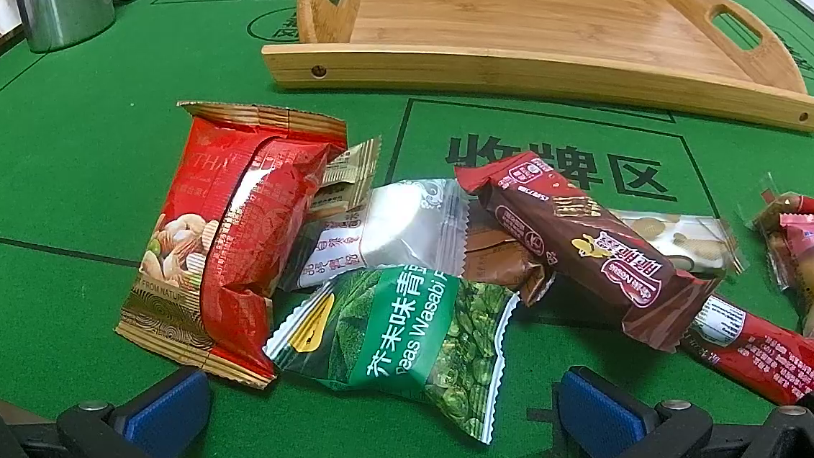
Operator: Which way does the wasabi pea packet @ <404, 330> slide in the picture if it's pulled away from the red nut packet @ <756, 353>, right or left?
Robot: Left
Operator: Would pushing the wasabi pea packet @ <404, 330> away from the red nut packet @ <756, 353> send it rightward in this image?
Robot: No
